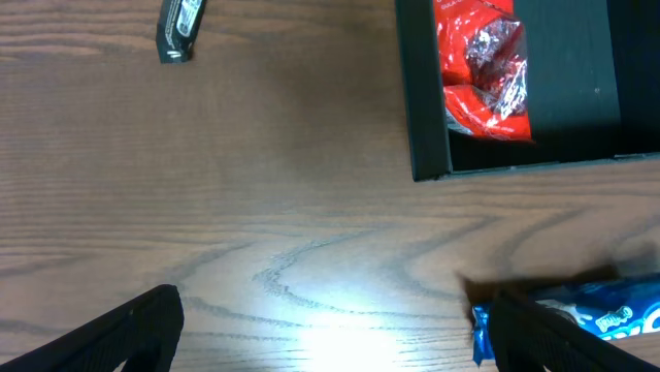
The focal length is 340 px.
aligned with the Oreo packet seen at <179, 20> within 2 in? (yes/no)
no
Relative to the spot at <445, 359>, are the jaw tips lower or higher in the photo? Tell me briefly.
The jaw tips are higher in the photo.
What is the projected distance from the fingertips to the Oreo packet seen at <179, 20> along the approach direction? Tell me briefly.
Close to 9.5 in.
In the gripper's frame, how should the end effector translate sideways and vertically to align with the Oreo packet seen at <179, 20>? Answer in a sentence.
Go 5.1 in left and 3.0 in up.
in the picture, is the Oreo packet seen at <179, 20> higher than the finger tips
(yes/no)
Yes.
